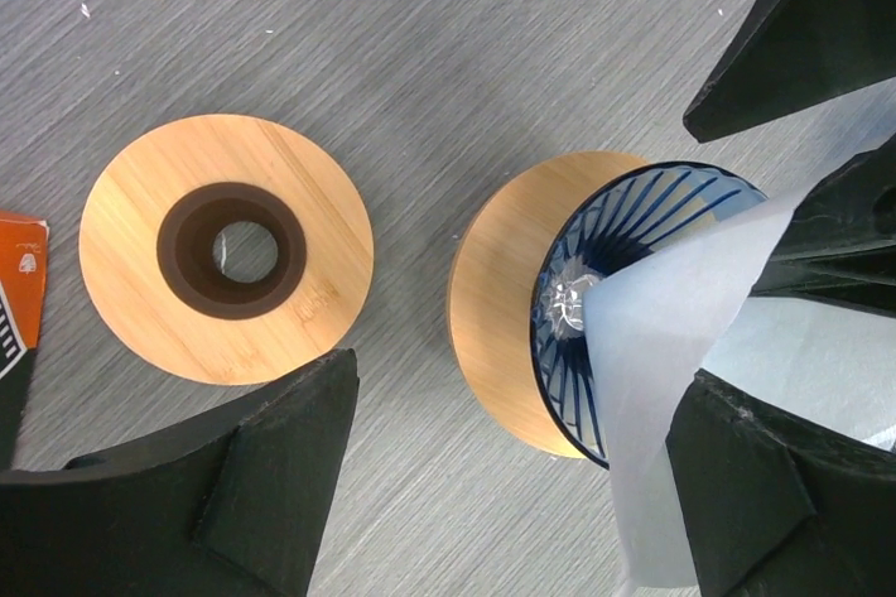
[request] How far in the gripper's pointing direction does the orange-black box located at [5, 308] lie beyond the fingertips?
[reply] 2.1 in
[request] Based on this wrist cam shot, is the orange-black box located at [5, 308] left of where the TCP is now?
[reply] Yes
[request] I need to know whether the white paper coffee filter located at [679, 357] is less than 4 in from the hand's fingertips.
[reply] Yes
